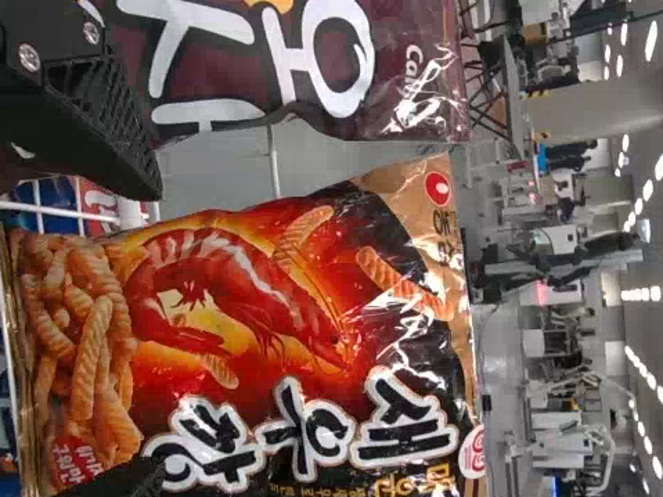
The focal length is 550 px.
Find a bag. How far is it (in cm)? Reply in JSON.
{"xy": [277, 349], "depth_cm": 22.3}
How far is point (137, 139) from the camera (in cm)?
14.4
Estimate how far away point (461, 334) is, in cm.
24.0
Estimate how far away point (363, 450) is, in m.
0.232
